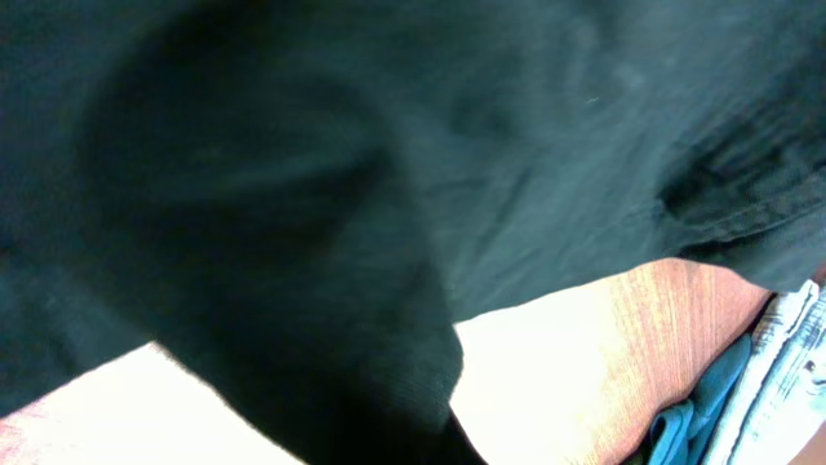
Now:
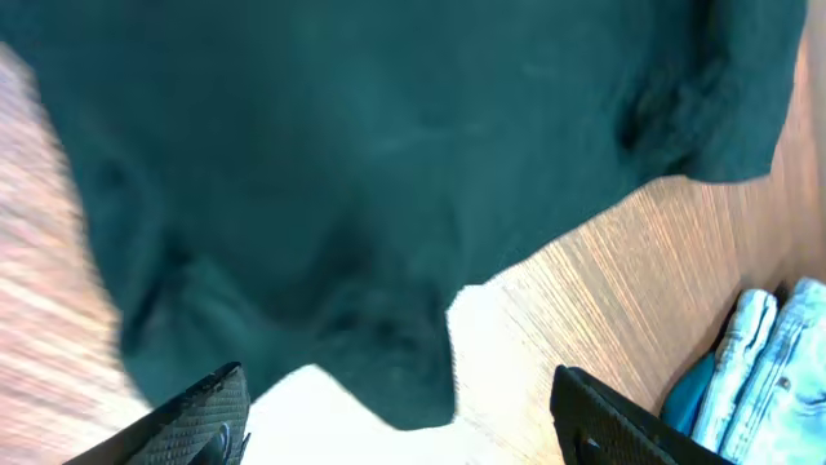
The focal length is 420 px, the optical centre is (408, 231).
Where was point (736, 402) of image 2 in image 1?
[763, 382]
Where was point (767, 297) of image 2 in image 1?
[812, 286]
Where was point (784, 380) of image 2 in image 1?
[811, 363]
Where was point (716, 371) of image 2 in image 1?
[754, 353]
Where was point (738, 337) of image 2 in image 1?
[780, 322]
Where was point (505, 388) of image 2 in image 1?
[596, 368]
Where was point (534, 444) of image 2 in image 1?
[601, 420]
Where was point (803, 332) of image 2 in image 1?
out of view
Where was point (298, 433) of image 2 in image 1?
hidden
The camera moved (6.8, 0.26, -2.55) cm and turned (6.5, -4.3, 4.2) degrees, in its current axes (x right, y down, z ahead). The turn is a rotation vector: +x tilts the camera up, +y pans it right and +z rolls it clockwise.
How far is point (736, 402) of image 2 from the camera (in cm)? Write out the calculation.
Match in image 1: (763, 382)
Lens distortion: small
Without the rotation = (763, 382) rotated by (-6.5, 4.3, -4.2) degrees = (854, 420)
Parallax in x = 854 - 736 = 118 px
Pixels from centre = 854 - 408 = 446 px
Depth = (focal length * move right - pixels from centre * move ahead) / parallax = (420 * 6.8 - 446 * (-2.55)) / 118 = (2856 - (-1137.3)) / 118 = 3993.3 / 118 = 33.8 cm
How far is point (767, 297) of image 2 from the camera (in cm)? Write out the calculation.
Match in image 1: (812, 286)
Lens distortion: small
Without the rotation = (812, 286) rotated by (-6.5, 4.3, -4.2) degrees = (891, 308)
Parallax in x = 891 - 767 = 124 px
Pixels from centre = 891 - 408 = 483 px
Depth = (focal length * move right - pixels from centre * move ahead) / parallax = (420 * 6.8 - 483 * (-2.55)) / 124 = (2856 - (-1231.65)) / 124 = 4087.65 / 124 = 33.0 cm
